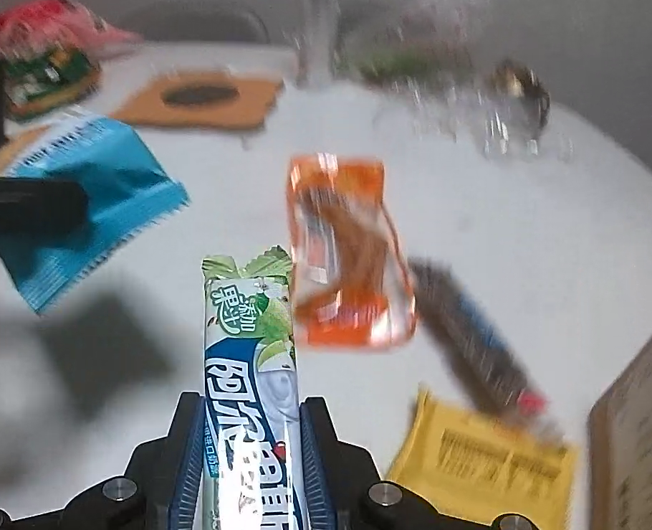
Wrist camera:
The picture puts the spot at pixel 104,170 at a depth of 132 mm.
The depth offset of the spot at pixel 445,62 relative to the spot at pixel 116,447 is 338 mm.
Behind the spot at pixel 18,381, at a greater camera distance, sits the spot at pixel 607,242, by 177 mm.
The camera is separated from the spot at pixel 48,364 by 202 mm.
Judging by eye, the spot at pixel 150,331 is 231 mm from the camera.
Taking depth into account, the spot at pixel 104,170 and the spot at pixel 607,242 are 421 mm apart.
